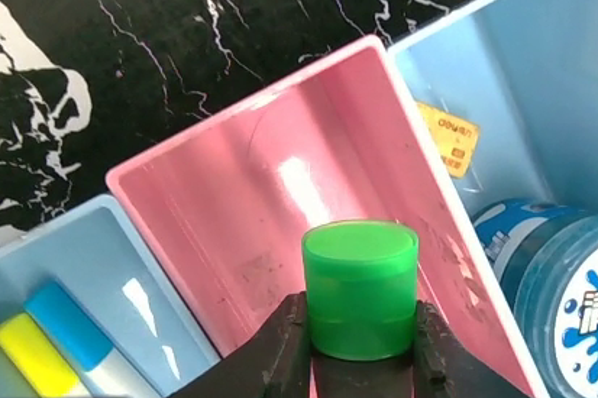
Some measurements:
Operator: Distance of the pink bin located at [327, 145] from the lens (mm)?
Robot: Approximately 209 mm.
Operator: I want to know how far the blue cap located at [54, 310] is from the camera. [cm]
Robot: About 18.5 cm from the camera.
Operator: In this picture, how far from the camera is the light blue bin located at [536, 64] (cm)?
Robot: The depth is 20.7 cm.
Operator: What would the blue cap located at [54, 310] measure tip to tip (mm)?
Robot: around 31 mm
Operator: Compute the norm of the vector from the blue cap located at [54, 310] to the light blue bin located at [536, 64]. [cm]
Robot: Estimated: 18.8 cm.
